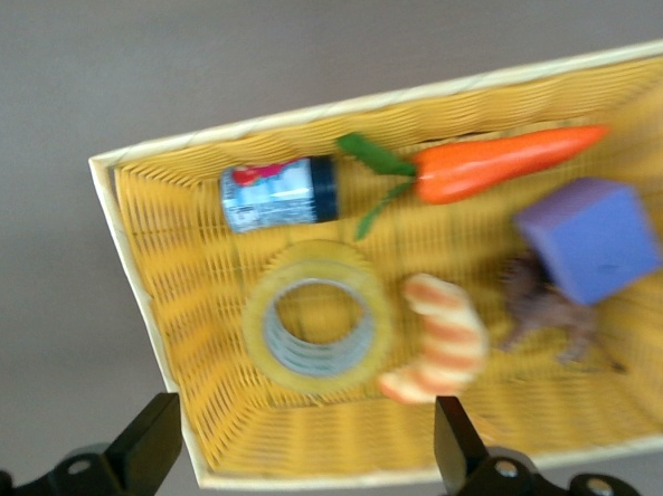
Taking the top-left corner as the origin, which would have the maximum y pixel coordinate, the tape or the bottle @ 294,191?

the tape

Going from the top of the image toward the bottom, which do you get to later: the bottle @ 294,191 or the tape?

the tape

